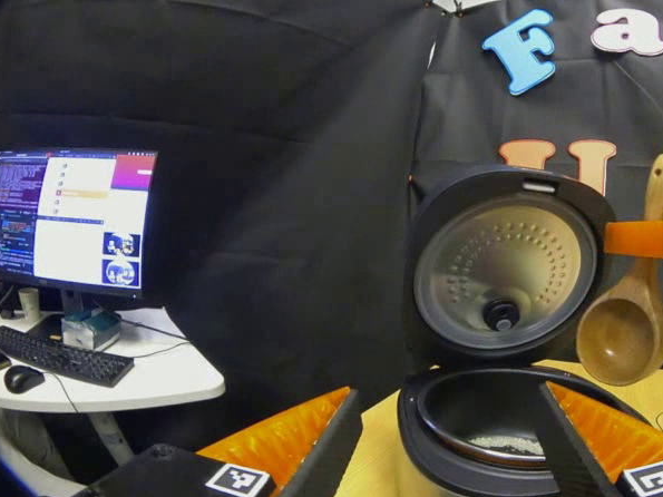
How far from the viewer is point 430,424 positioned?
0.743 ft

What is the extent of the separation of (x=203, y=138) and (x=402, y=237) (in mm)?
623

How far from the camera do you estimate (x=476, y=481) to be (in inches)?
6.60

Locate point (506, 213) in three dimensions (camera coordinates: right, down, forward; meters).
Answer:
(0.144, -0.034, 0.266)

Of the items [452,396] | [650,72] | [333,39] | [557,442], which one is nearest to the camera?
[557,442]

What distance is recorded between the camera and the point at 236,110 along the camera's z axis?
31.49 inches

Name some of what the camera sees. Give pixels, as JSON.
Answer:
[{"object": "wooden spoon", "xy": [624, 341]}, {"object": "monitor", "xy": [67, 218]}, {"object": "white desk", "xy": [156, 381]}]

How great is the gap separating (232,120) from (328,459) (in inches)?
33.74

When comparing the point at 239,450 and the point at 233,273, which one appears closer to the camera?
the point at 239,450

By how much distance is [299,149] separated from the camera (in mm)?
898

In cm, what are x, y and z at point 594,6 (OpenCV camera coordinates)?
(64.9, -81.0, 56.5)

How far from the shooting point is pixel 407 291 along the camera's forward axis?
30.9 cm

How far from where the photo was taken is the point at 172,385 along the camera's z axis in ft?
1.514

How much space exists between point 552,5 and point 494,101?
44.0 cm

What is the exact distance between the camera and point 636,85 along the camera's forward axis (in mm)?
511

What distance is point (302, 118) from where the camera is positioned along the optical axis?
876mm

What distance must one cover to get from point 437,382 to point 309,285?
637 millimetres

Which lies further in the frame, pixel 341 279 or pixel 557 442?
pixel 341 279
